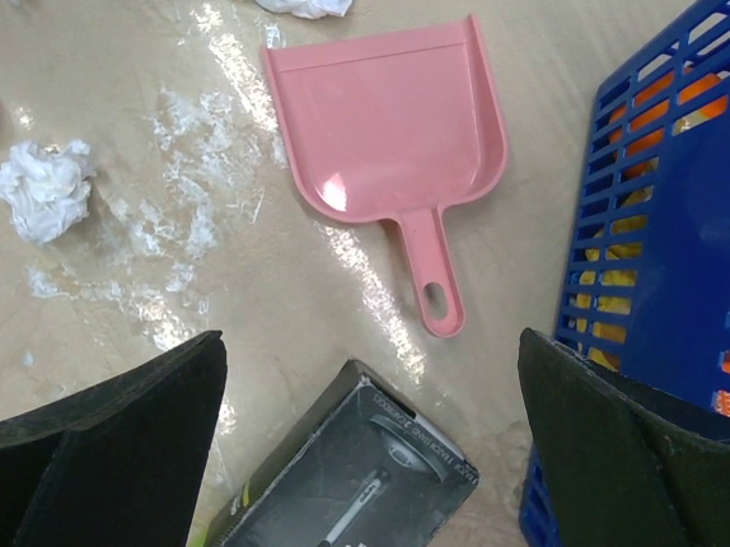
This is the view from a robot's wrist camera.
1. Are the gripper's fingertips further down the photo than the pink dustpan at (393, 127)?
yes
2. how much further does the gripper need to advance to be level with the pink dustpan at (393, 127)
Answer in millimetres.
212
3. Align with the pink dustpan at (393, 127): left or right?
right
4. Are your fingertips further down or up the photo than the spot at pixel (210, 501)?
up
